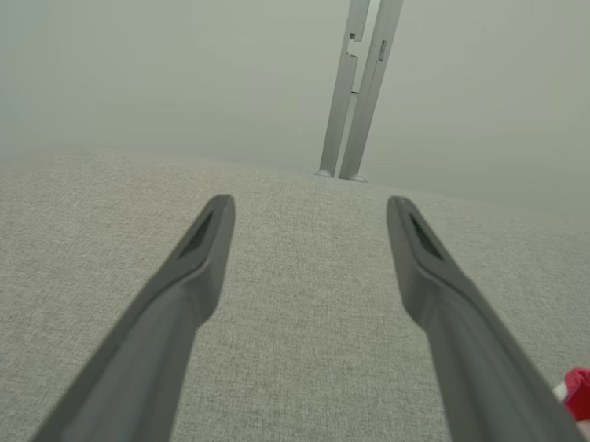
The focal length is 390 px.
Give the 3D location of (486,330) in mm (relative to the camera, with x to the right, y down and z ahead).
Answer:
(34, 19, 69)

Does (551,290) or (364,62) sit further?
(364,62)

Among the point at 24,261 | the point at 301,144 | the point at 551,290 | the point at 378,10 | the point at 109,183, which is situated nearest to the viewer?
the point at 24,261

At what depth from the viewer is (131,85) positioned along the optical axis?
0.677 m

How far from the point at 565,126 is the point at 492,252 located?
1.706ft

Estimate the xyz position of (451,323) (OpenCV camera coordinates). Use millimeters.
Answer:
(29, 19, 73)

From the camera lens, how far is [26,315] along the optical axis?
0.792ft

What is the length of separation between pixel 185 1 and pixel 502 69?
56.1 centimetres

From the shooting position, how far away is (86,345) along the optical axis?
23.1cm

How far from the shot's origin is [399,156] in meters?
0.758

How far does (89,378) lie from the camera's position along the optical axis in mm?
60

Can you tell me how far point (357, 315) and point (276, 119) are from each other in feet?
1.705

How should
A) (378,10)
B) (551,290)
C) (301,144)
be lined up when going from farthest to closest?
(301,144), (378,10), (551,290)

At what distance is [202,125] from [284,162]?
17.4 centimetres

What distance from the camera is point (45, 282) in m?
0.265

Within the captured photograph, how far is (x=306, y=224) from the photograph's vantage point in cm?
36.1

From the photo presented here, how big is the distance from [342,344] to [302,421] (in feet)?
0.186

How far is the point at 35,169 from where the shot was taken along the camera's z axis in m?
0.395

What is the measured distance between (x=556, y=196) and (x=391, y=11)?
0.522 metres

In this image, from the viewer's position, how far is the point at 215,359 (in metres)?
0.234

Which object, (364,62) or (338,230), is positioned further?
(364,62)

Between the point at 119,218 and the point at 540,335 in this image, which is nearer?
the point at 540,335

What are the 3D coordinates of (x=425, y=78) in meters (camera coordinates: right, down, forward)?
(0.235, -0.259, 0.671)
